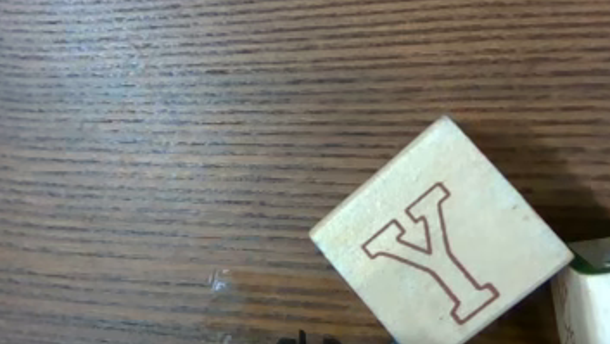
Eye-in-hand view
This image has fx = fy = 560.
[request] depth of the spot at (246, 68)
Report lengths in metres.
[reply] 0.126 metres.
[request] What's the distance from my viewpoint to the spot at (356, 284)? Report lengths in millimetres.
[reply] 92 millimetres.
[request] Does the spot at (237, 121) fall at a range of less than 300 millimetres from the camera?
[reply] Yes.
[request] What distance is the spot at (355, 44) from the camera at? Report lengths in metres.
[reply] 0.120 metres.
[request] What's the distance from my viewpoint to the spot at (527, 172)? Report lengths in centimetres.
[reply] 11.3 centimetres.
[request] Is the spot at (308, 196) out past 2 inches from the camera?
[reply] Yes.
